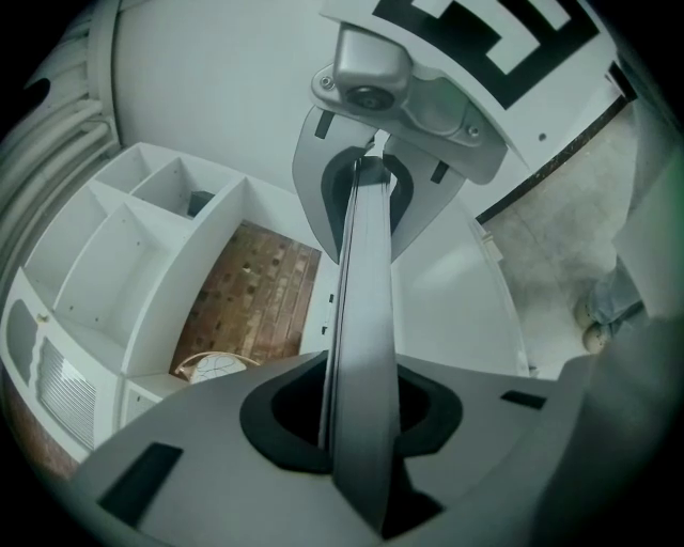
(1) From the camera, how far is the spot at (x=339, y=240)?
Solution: 4.6 inches
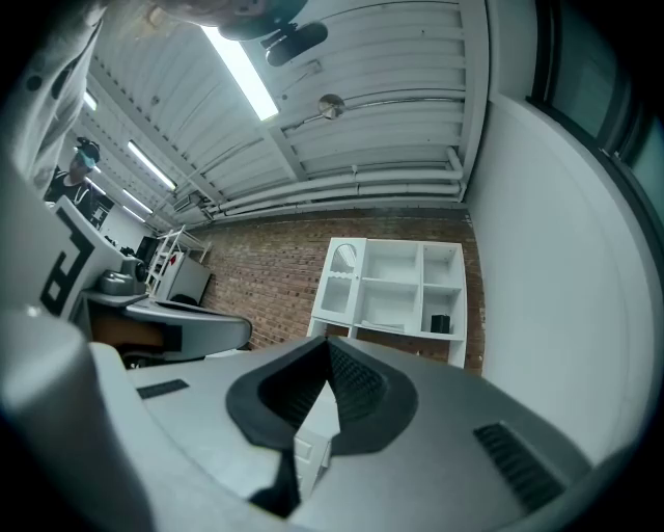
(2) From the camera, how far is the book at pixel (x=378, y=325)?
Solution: 35.0 inches
